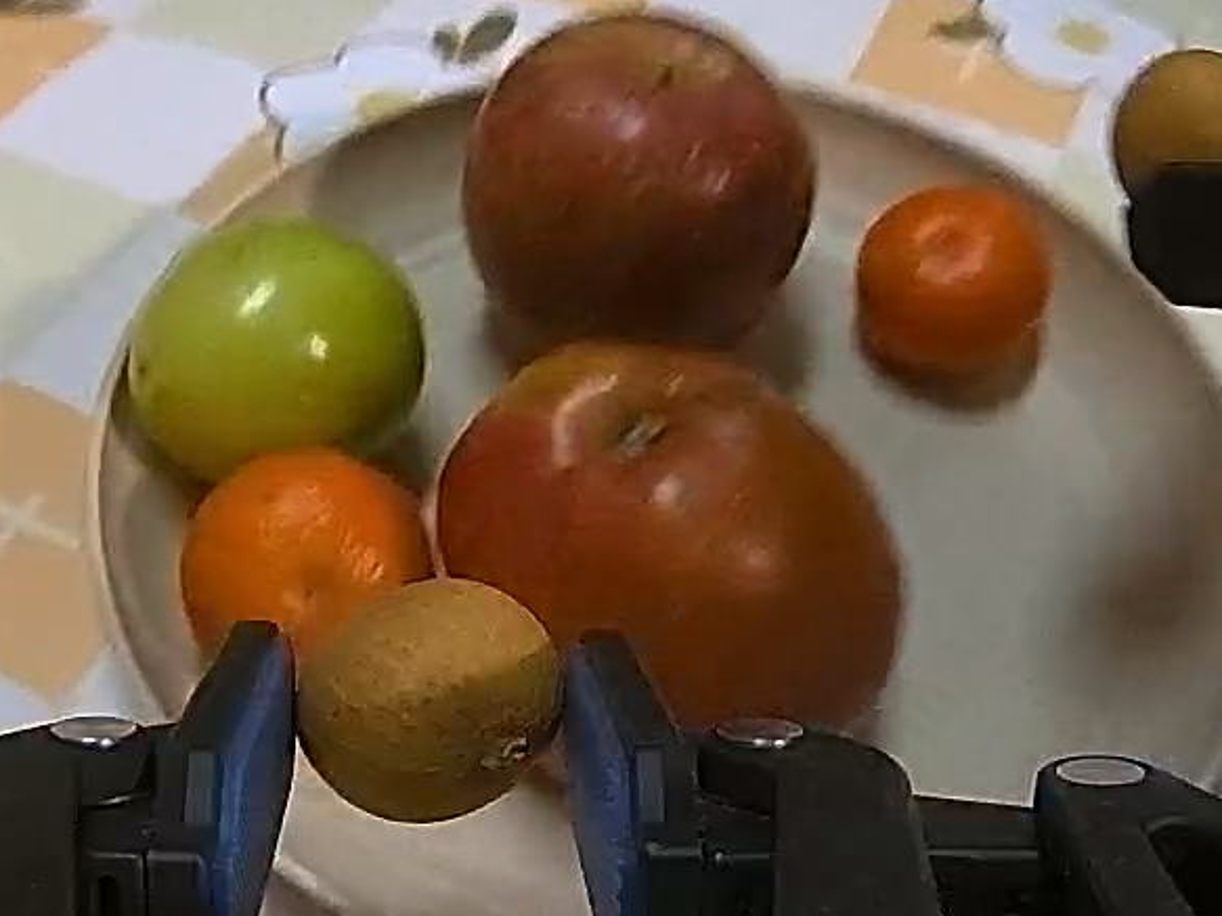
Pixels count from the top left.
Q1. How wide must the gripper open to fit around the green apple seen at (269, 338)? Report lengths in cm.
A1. 5

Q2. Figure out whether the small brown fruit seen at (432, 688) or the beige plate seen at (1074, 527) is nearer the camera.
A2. small brown fruit

